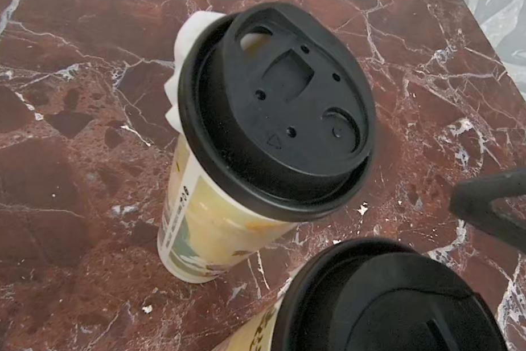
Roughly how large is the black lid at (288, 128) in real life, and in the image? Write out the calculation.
Real span ≈ 8.6 cm
Opposite edges: (217, 21), (340, 205)
Span in the image = sqrt((340 - 217)^2 + (205 - 21)^2) = 221 px
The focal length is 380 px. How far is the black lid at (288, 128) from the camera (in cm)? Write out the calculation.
Distance from the camera = focal length * real span / span in the image = 380 * 8.6 / 221 = 14.8 cm
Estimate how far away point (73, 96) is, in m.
0.31
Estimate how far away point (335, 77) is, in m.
0.17
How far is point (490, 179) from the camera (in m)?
0.16
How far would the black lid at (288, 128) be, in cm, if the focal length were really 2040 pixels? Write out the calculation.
Distance from the camera = focal length * real span / span in the image = 2040 * 8.6 / 221 = 79.4 cm
